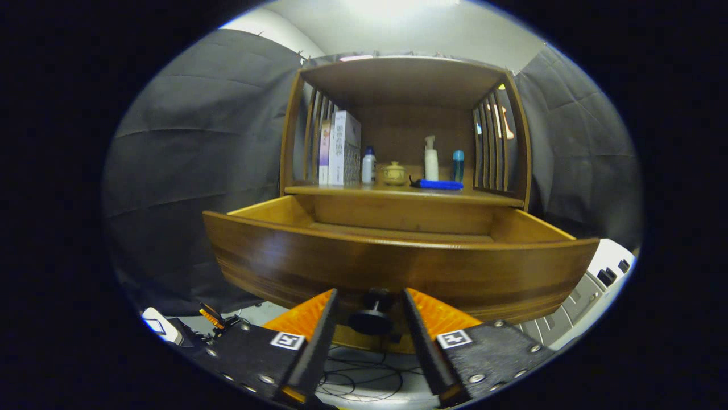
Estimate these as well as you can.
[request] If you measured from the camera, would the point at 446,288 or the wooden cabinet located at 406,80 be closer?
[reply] The point at 446,288
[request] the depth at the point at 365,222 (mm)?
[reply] 475 mm
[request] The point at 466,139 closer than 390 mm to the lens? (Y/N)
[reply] N
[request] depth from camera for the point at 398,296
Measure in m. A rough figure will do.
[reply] 0.15 m
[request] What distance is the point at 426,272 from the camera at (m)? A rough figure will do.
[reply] 0.13 m
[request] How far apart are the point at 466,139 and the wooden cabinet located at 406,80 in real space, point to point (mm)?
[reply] 341 mm
